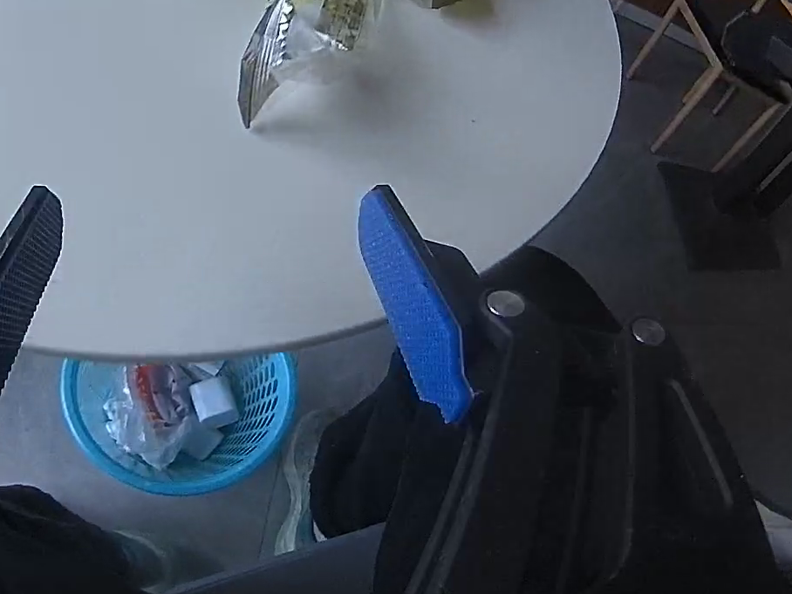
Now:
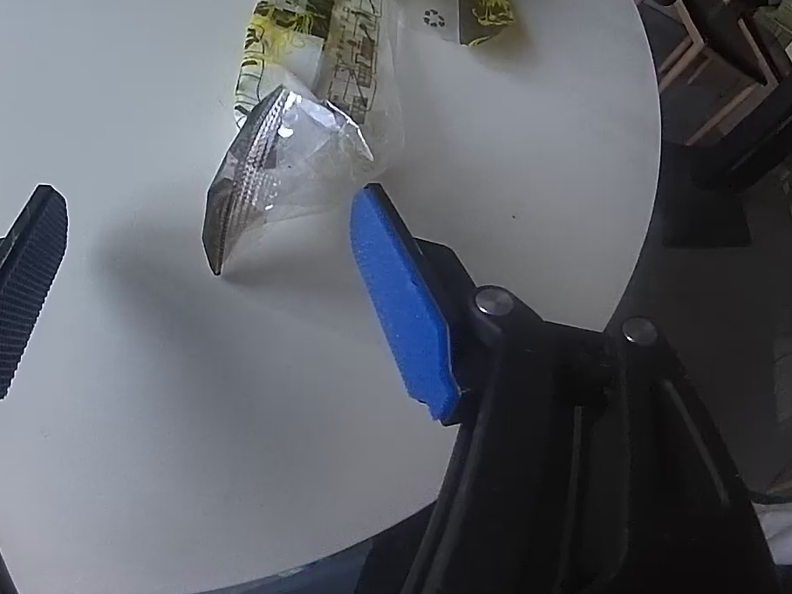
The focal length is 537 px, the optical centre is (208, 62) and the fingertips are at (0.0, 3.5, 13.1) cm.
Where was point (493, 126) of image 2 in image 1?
[457, 66]
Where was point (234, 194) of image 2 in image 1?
[255, 71]
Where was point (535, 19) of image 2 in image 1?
out of view
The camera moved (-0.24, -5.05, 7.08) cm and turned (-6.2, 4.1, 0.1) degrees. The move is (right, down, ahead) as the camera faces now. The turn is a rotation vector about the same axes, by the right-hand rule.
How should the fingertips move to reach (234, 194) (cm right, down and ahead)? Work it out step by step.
Same point in image 1: (255, 71)
Lens distortion: small
Corrected for the turn = (255, 71) rotated by (6.2, -4.1, -0.1) degrees = (216, 13)
Shift in y = 13 − 194 = -181 px
Pixels from centre = 13 − 62 = -49 px
Depth = (focal length × move down − pixels from centre × move ahead) ÷ shift = (537 × (-5.05) − (-49) × 7.08) ÷ (-181) = (-2711.85 − (-346.92)) ÷ (-181) = -2364.93 ÷ (-181) = 13.1 cm
Right of the camera = (x − centre x) × depth ÷ focal length = (234 − 208) × 13.1 ÷ 537 = 0.6 cm
Down from the camera = (y − centre y) × depth ÷ focal length = (194 − 62) × 13.1 ÷ 537 = 3.2 cm
Offset = (right, down, depth) − fingertips = (0.6, 3.2, 13.1) − (0.0, 3.5, 13.1) = (0.6, -0.3, 0.0) cm
Between the fingers? yes
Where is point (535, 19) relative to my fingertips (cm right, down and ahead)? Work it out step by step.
Same point in image 1: out of view, so can't triangulate
Depth ≈ 23.6 cm
Right of the camera ≈ 16.6 cm
Down from the camera ≈ -2.2 cm
Offset = (right, down, depth) − fingertips = (16.6, -2.2, 23.6) − (0.0, 3.5, 13.1) = (16.6, -5.7, 10.5) cm
Between the fingers? no
